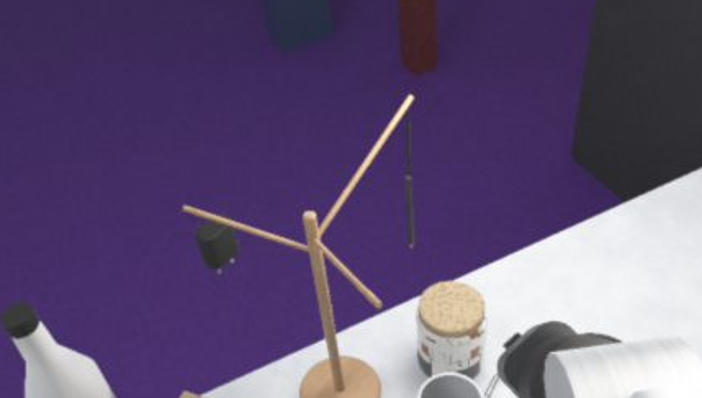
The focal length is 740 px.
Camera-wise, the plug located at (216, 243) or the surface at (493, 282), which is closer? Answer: plug located at (216, 243)
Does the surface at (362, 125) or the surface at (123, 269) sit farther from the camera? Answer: surface at (362, 125)
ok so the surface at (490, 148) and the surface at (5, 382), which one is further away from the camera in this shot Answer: surface at (490, 148)
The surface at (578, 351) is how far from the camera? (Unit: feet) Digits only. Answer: 1.2
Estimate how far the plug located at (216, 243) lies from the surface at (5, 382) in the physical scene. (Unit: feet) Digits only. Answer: 4.3
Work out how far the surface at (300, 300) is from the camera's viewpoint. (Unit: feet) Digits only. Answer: 6.2
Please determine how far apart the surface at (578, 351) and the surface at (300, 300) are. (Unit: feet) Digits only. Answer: 5.1
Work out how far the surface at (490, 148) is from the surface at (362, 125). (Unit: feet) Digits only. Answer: 1.4
